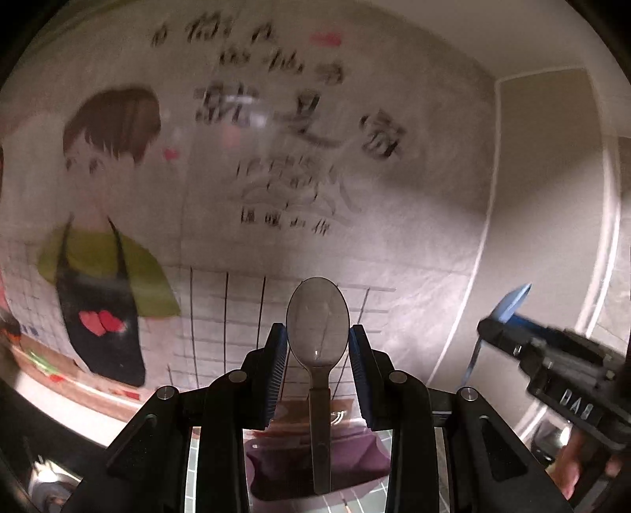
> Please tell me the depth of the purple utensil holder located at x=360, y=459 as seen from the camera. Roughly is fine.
~0.27 metres
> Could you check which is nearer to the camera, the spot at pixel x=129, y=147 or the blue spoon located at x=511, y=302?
the blue spoon located at x=511, y=302
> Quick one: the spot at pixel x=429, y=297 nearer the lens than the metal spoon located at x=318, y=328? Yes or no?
no
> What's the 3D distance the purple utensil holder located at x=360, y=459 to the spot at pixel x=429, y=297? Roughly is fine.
~0.26 metres
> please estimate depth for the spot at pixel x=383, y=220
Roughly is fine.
~0.27 metres
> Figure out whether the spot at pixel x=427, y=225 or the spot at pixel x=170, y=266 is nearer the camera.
the spot at pixel x=170, y=266
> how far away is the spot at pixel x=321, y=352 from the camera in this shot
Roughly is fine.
~0.11 metres
